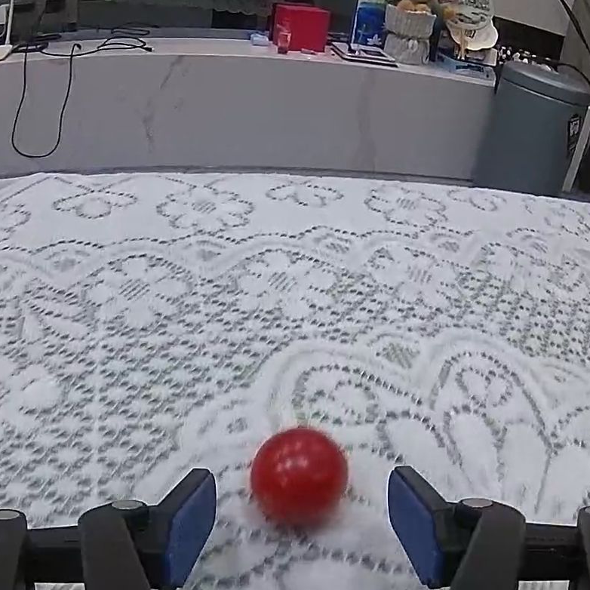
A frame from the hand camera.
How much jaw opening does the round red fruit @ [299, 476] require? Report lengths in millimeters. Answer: Roughly 30 millimeters
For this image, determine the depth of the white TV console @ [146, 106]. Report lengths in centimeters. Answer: Roughly 127.2 centimeters
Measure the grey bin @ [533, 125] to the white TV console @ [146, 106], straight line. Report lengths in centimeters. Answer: Roughly 97.1 centimeters
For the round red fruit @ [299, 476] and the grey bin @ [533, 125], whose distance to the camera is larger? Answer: The grey bin
